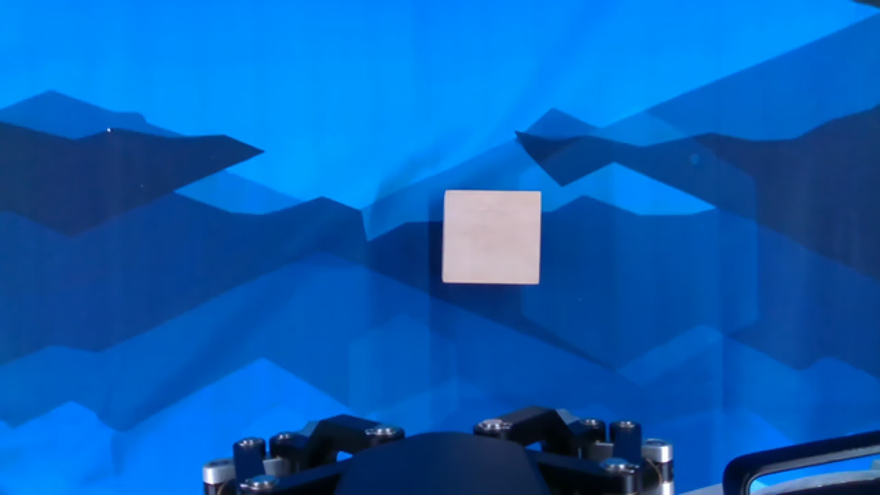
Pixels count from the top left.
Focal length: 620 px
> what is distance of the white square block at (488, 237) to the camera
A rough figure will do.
15 in, roughly.
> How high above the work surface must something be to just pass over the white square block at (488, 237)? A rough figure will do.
Its top is 2 in up.
